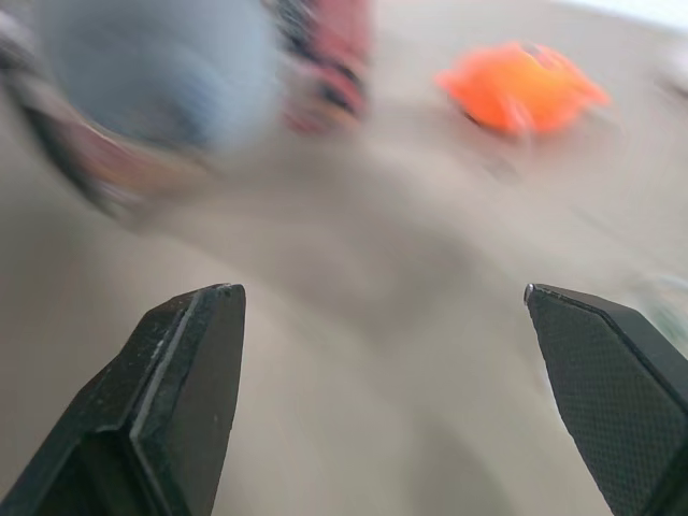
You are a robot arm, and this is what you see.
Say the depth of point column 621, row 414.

about 7cm

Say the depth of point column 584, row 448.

about 8cm

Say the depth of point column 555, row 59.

about 29cm

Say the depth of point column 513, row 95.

about 29cm

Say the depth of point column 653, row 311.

about 19cm

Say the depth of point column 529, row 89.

about 29cm

